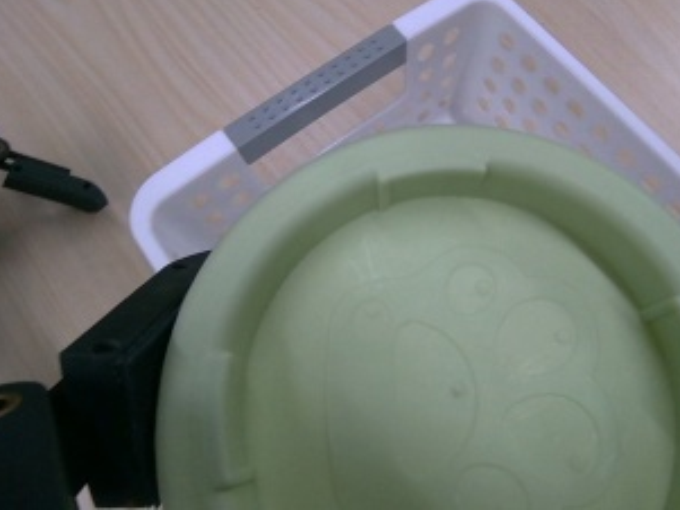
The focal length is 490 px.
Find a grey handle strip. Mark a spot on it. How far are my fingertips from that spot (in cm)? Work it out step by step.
Where the fingertips would meet: pixel (430, 276), depth ~ 11.2 cm
Grey handle strip: pixel (312, 84), depth ~ 18.8 cm
Ahead = object depth - fingertip depth = 18.8 - 11.2 = 7.6 cm
Right of the fingertips ~ -3.9 cm
Down from the fingertips ~ -6.8 cm
Straight-line distance = sqrt(ahead**2 + right**2 + down**2) = sqrt(7.6**2 + (-3.9)**2 + (-6.8)**2) = 10.9 cm
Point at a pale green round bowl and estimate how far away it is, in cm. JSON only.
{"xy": [457, 308], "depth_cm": 7.3}
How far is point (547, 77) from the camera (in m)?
0.203
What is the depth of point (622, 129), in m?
0.187
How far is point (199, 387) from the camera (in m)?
0.065
